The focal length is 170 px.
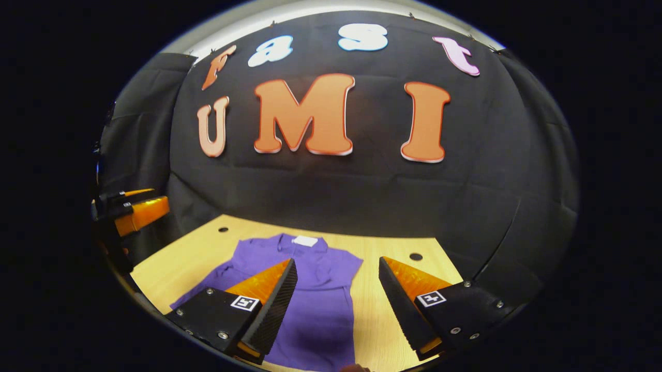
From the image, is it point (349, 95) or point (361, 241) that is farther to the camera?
point (361, 241)

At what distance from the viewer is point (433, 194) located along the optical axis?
533 millimetres

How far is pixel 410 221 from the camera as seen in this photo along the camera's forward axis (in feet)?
2.00

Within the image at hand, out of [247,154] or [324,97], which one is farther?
[247,154]

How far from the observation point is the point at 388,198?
57.2cm

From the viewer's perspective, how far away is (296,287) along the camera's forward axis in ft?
1.20

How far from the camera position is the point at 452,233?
1.916 feet

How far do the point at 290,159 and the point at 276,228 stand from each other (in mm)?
385

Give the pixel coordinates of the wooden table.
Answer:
(196,253)

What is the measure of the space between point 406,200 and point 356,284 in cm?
36.8

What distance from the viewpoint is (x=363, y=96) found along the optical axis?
1.368 ft

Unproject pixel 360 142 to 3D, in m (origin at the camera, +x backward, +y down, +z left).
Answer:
(-0.489, -0.171, -0.086)

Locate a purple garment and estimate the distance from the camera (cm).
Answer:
(310,294), 34.9 cm

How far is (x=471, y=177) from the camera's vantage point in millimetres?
462

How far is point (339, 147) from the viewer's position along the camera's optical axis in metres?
0.50

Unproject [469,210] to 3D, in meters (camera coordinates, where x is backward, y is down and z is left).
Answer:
(-0.515, 0.089, -0.575)

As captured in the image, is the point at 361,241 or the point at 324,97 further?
the point at 361,241

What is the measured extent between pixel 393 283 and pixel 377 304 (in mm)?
338

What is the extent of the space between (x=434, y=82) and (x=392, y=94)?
0.553 feet
